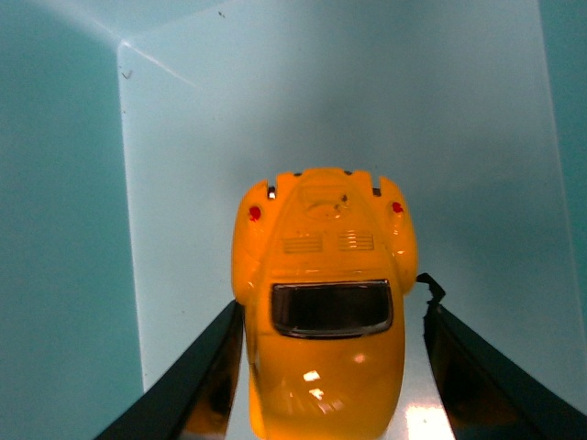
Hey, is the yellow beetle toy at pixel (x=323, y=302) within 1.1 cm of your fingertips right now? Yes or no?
no

